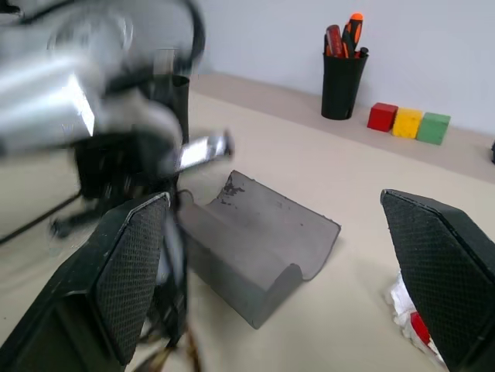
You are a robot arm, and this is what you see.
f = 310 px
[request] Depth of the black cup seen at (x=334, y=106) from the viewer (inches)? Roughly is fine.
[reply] 23 inches or so.
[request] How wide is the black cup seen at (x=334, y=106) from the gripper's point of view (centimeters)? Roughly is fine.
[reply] Approximately 6 centimeters.
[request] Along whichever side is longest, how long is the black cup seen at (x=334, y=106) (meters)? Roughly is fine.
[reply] About 0.11 meters, I think.
